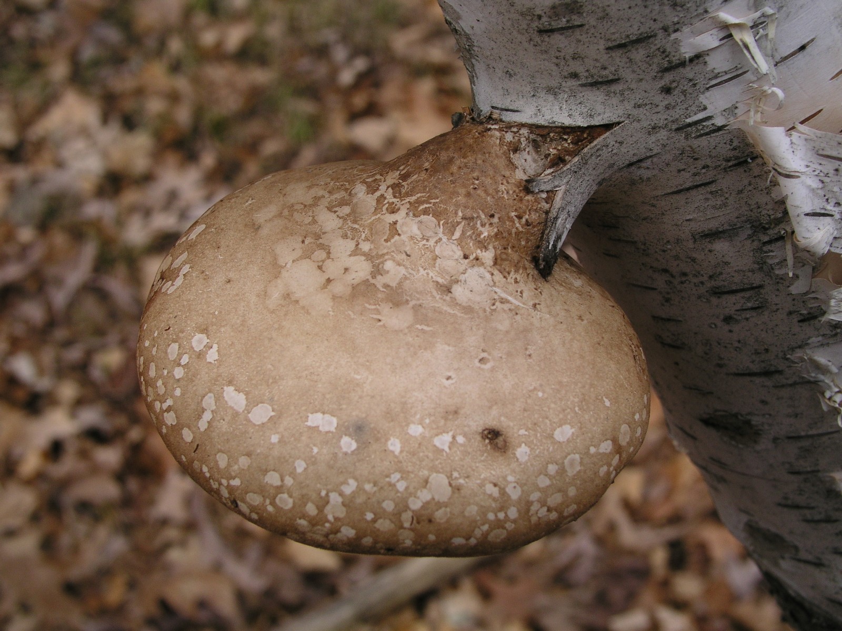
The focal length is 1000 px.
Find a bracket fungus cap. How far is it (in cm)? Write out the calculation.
Location: (395, 355)
Opposite edges: (142, 330), (643, 376)
Size in pixels = sqrt((643 - 142)^2 + (376 - 330)^2) = 503 px
True size: about 11.5 cm
Depth = focal length * true size / size in pixels = 1000 * 11.5 / 503 = 22.9 cm
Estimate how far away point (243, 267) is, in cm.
23.8
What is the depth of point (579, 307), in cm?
24.0
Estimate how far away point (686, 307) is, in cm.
25.2
